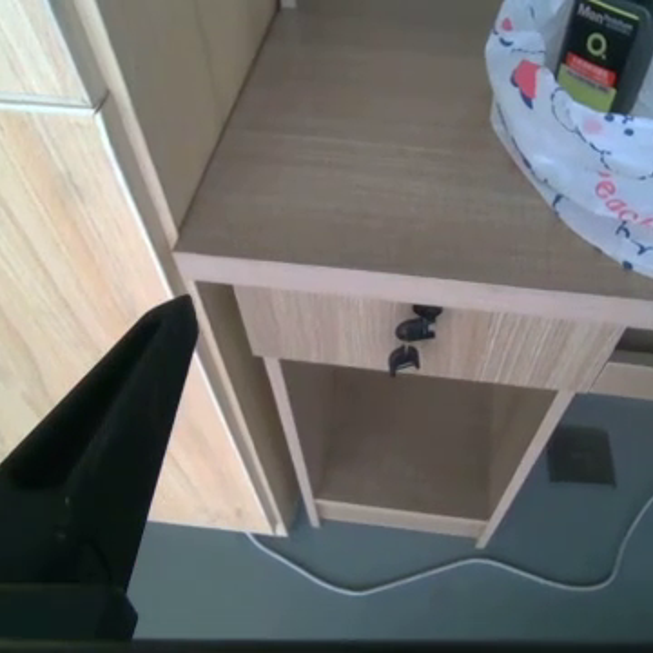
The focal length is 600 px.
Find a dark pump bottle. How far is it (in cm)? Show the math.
Position in the image: (601, 29)
Edge pixels: (566, 29), (649, 61)
Size in the image = sqrt((649 - 566)^2 + (61 - 29)^2) = 89 px
True size: about 6.5 cm
Depth = focal length * true size / size in the image = 600 * 6.5 / 89 = 43.8 cm
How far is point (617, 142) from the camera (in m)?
0.319
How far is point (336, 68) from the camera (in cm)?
52.4
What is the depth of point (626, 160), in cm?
32.8
